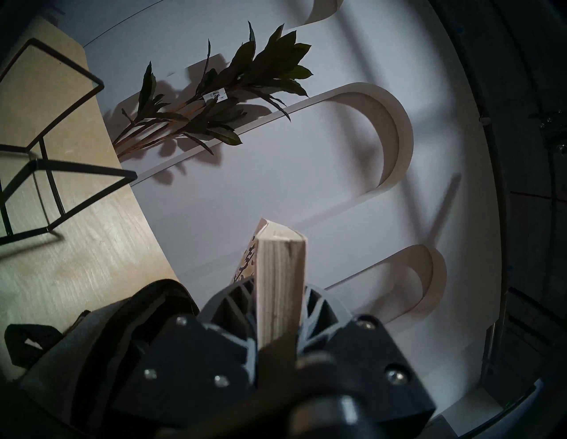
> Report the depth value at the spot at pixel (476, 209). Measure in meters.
Approx. 1.661 m.
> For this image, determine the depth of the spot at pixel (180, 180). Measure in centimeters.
Approx. 154.2 cm.
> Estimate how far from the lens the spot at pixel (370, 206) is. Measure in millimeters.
Approx. 1531 mm.
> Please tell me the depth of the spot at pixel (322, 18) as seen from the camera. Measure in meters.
Approx. 1.413 m.
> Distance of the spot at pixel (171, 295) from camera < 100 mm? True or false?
False.
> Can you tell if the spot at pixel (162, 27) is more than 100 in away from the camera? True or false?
False.
